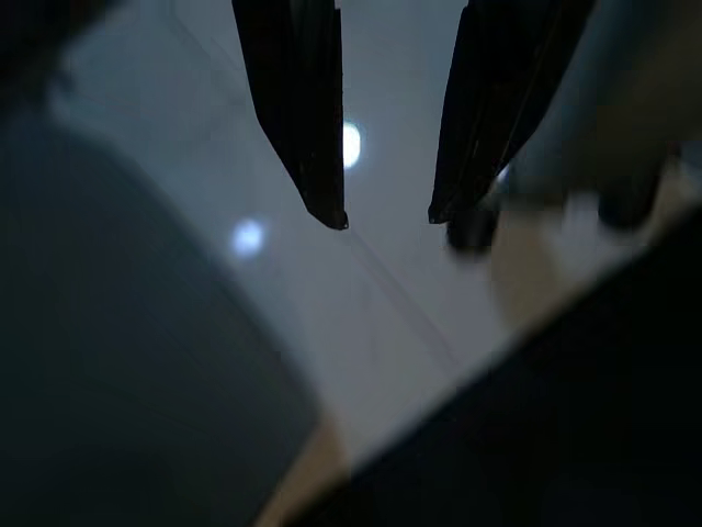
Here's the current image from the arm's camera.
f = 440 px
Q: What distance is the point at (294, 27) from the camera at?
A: 6.6 centimetres
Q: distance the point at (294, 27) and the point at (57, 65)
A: 104.1 centimetres
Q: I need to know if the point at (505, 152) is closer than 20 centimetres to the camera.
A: yes
